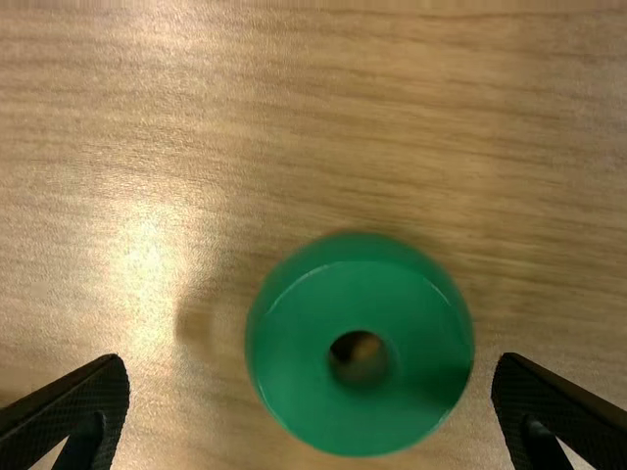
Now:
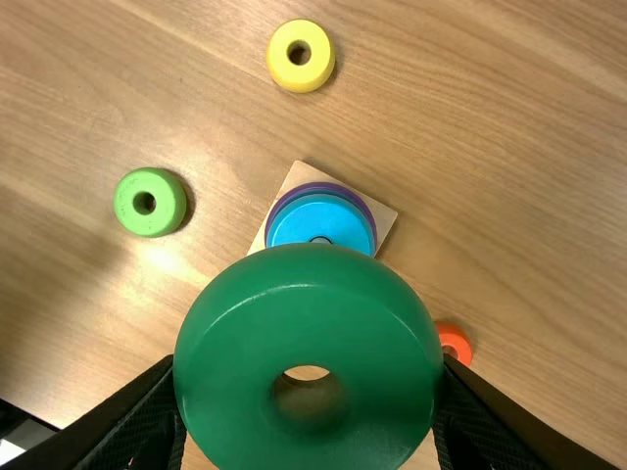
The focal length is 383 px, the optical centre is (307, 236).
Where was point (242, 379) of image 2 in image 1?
moved
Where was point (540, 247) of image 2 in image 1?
hidden
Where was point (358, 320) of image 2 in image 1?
moved
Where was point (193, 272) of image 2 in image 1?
out of view
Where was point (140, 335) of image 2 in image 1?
out of view
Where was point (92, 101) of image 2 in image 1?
out of view
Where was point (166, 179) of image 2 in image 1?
out of view
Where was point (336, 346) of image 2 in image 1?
moved
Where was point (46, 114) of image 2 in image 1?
out of view
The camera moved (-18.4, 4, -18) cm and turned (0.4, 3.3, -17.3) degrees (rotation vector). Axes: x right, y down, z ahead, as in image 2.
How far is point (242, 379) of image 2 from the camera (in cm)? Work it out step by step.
In image 1: it moved, so can't triangulate
Depth: about 7.5 cm
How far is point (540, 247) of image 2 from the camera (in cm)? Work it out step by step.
In image 1: hidden, so can't triangulate
Depth: about 29.2 cm
